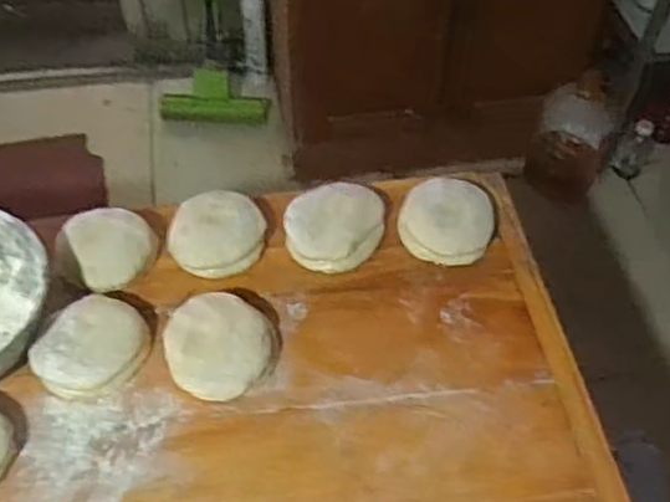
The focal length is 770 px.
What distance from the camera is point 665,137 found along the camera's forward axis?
2178 mm

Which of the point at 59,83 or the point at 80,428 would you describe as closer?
the point at 80,428

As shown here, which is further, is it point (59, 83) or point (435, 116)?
point (59, 83)

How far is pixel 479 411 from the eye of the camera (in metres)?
0.68

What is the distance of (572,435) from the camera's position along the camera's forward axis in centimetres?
67.4

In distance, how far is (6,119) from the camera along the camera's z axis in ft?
7.35

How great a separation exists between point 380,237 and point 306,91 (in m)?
1.20

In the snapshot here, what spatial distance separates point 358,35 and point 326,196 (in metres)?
1.09

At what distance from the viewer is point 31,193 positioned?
207.0cm

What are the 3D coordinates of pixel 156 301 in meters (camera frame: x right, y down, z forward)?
(-0.175, 0.049, 0.767)

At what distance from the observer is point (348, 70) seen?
187.9 cm

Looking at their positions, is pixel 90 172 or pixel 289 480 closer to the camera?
pixel 289 480

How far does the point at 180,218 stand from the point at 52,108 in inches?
63.13

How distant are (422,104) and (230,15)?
607 millimetres

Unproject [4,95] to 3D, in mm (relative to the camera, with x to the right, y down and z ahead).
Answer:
(-944, -446, 2252)

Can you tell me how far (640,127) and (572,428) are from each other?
4.957 ft

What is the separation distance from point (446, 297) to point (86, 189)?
153.5 cm

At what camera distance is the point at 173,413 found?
0.69 m

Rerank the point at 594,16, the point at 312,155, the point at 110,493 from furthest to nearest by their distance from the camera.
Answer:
the point at 312,155 → the point at 594,16 → the point at 110,493

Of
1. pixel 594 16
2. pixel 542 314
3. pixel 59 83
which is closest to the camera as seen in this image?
pixel 542 314

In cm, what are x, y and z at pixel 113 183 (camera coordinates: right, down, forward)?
(-59.1, -18.1, 209.7)

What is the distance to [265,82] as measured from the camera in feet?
7.40

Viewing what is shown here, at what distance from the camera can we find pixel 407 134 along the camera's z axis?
196.9cm
